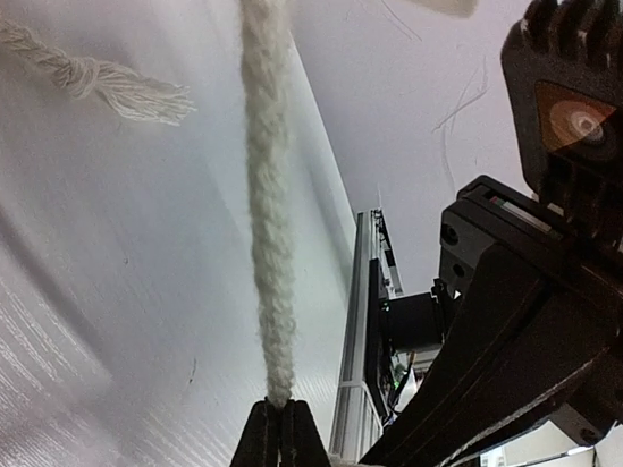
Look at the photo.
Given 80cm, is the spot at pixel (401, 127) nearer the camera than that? Yes
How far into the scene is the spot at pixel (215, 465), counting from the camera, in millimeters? About 121mm
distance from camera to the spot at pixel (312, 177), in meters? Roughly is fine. About 0.34m
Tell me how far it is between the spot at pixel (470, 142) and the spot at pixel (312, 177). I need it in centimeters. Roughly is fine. About 26cm
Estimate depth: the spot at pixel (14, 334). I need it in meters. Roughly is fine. About 0.06m
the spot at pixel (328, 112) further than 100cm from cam No
